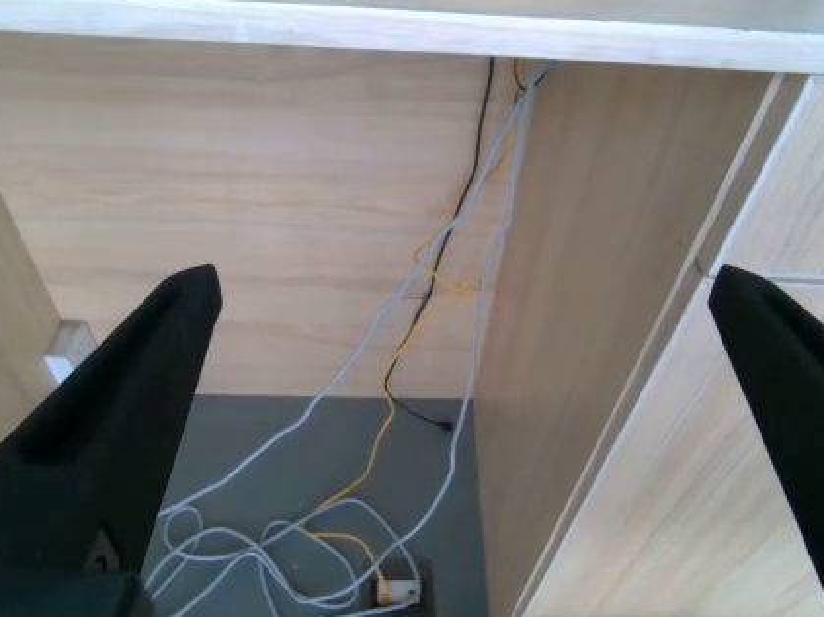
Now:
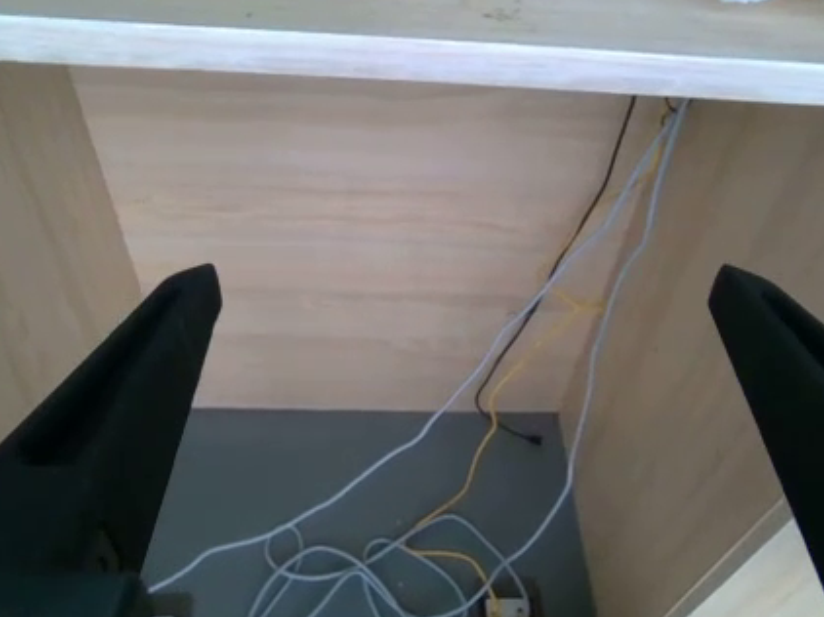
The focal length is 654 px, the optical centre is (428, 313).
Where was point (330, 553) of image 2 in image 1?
[228, 534]
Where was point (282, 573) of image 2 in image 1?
[177, 553]
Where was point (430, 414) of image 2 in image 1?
[343, 400]
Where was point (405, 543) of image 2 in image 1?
[303, 526]
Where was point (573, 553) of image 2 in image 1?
[471, 537]
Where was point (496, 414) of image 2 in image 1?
[409, 401]
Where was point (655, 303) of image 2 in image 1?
[521, 284]
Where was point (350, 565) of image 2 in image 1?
[245, 546]
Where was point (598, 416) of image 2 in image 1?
[491, 401]
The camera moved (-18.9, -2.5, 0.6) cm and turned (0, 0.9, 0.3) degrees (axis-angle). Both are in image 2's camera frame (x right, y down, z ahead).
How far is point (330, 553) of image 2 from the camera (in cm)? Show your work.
Match in image 1: (228, 534)
Lens distortion: small
With the camera's turn undone = (228, 534) rotated by (0, -0.9, -0.3) degrees = (218, 536)
Shift in x = 218 - 330 = -112 px
Pixels from centre = 218 - 428 = -210 px
Depth = (focal length · move right - pixels from centre · move ahead) / shift = (654 · (-18.9) - (-210) · 0.6) / (-112) = (-12360.6 - (-126)) / (-112) = -12234.6 / (-112) = 109.2 cm
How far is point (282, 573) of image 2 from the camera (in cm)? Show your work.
Match in image 1: (177, 553)
Lens distortion: small
With the camera's turn undone = (177, 553) rotated by (0, -0.9, -0.3) degrees = (166, 556)
Shift in x = 166 - 282 = -116 px
Pixels from centre = 166 - 428 = -262 px
Depth = (focal length · move right - pixels from centre · move ahead) / shift = (654 · (-18.9) - (-262) · 0.6) / (-116) = (-12360.6 - (-157.2)) / (-116) = -12203.4 / (-116) = 105.2 cm
